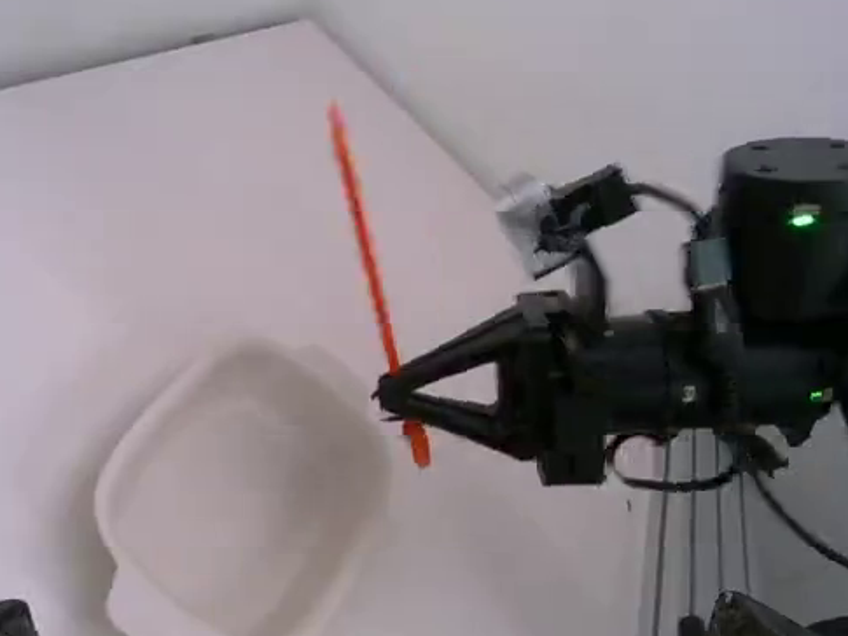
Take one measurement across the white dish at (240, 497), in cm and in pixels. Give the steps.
Physical size ≈ 14.9 cm
Edge pixels: (133, 425), (347, 585)
Apparent size = √((347 - 133)² + (585 - 425)²) = 267 px
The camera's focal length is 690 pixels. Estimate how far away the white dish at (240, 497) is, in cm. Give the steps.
Distance from the camera = focal length · physical size / apparent size = 690 · 14.9 / 267 = 38.5 cm
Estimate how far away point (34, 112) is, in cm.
50.1
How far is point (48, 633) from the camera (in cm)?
32.0
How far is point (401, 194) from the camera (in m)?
0.771
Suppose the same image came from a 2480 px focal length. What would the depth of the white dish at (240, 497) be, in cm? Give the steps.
Distance from the camera = focal length · physical size / apparent size = 2480 · 14.9 / 267 = 138.4 cm
